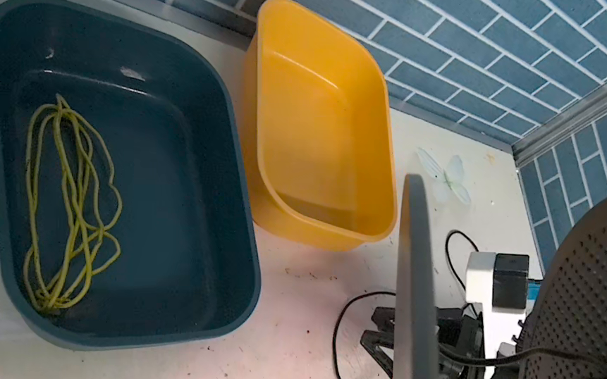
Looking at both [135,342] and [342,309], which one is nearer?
[135,342]

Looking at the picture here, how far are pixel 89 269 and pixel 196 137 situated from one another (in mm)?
175

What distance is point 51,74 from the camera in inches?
18.30

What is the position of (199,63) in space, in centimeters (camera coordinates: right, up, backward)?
(-8.3, 9.5, -47.8)

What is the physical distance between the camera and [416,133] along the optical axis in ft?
2.357

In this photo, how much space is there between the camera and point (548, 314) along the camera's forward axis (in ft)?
0.518

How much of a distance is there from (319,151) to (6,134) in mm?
293

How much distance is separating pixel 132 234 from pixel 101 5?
22.3cm

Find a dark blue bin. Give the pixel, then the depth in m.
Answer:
[116, 315], 0.402 m

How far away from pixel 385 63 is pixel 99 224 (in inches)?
16.88

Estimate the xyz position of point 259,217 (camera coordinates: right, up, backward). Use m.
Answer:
(-0.040, -0.030, -0.493)

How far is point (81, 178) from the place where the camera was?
43.1 centimetres

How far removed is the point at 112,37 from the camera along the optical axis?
458 mm

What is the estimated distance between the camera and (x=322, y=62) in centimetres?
62.7

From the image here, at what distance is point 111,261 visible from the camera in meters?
0.388

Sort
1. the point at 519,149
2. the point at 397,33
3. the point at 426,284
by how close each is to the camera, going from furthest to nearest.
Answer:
the point at 519,149 → the point at 397,33 → the point at 426,284

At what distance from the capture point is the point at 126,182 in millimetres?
458

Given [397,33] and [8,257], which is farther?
[397,33]
